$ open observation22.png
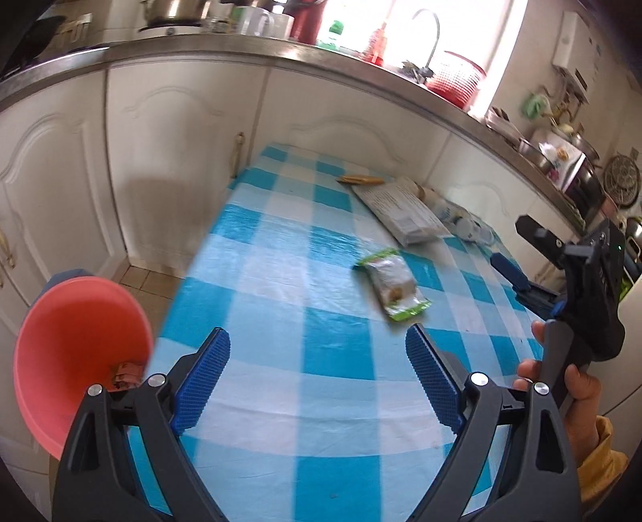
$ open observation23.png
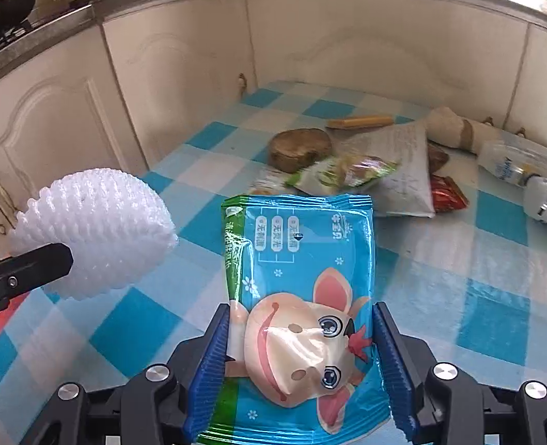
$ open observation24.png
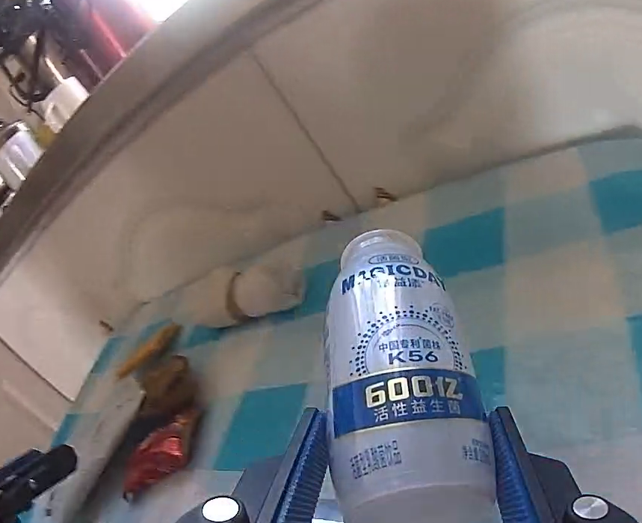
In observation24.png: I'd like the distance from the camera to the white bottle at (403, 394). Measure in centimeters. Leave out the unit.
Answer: 9.9
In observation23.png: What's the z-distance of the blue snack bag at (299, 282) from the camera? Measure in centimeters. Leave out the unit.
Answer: 12.3
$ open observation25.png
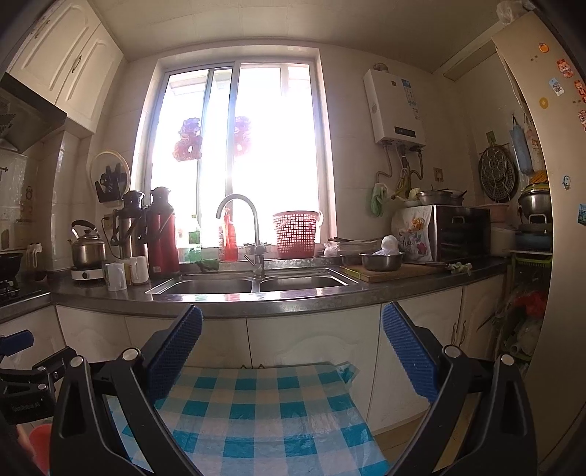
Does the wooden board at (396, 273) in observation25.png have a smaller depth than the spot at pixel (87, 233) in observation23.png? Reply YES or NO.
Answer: NO.
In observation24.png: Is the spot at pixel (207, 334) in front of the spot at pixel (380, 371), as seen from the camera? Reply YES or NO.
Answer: NO.
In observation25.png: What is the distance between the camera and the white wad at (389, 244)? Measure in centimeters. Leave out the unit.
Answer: 77.5
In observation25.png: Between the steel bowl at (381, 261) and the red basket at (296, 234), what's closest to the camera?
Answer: steel bowl
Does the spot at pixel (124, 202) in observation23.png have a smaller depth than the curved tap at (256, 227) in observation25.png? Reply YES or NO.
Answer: YES.
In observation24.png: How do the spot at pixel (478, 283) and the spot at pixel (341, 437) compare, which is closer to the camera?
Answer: spot at pixel (341, 437)
